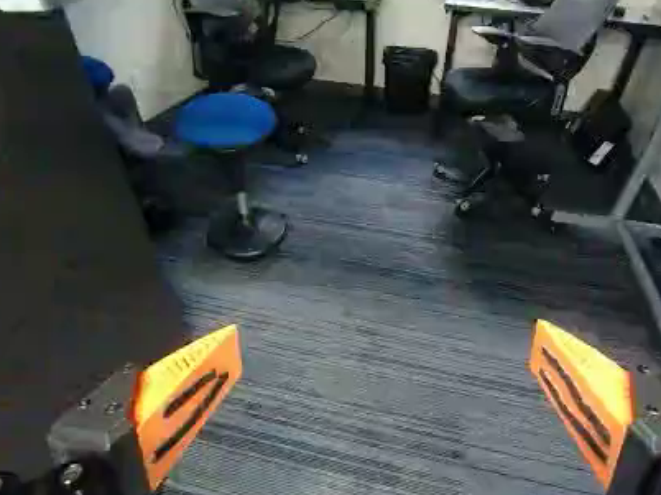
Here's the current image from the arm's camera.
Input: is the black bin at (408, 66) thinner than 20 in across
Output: Yes
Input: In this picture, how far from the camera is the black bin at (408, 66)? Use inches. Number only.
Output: 104
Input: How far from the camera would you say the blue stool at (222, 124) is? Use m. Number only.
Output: 1.26
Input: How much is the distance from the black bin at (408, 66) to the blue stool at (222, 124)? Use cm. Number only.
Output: 174
